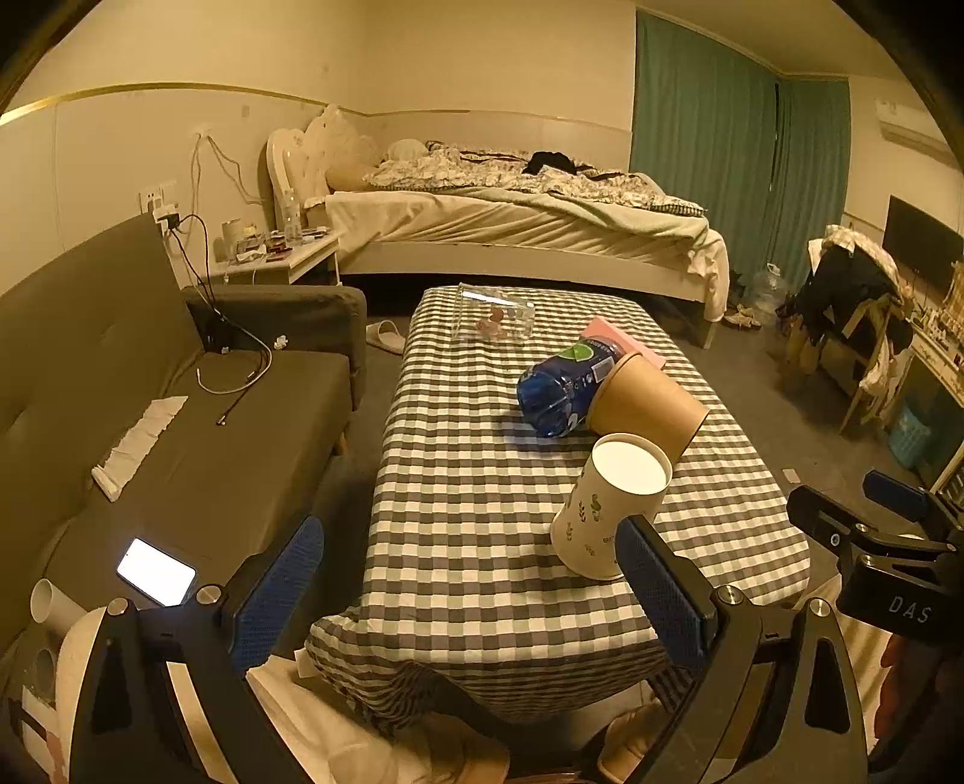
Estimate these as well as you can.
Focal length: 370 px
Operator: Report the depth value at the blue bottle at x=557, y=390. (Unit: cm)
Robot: The blue bottle at x=557, y=390 sits about 30.3 centimetres away.
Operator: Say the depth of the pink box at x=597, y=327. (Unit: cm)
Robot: Looks like 39.3 centimetres.
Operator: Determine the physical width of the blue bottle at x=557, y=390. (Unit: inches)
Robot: Roughly 2.3 inches.
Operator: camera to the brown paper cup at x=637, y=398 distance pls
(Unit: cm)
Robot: Roughly 28.2 centimetres from the viewpoint.
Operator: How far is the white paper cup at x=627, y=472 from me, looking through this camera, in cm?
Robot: It's 20.1 centimetres away.
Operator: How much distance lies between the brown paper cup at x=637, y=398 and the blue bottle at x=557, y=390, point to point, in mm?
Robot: roughly 68 millimetres
